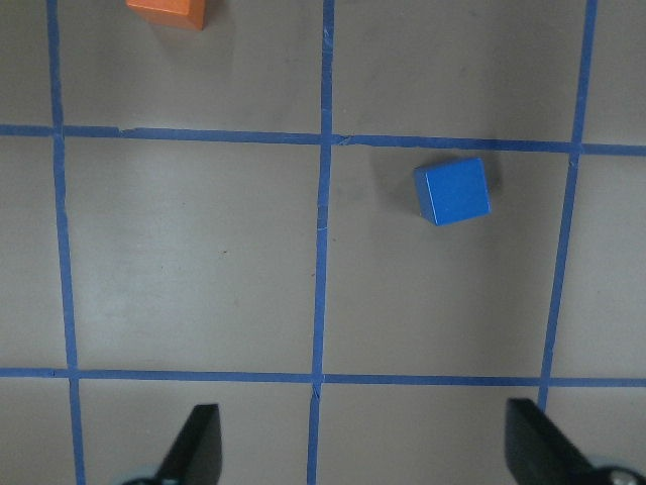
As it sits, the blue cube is 2.0 inches tall.
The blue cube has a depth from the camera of 15.7 inches.
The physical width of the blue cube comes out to 2.4 inches.
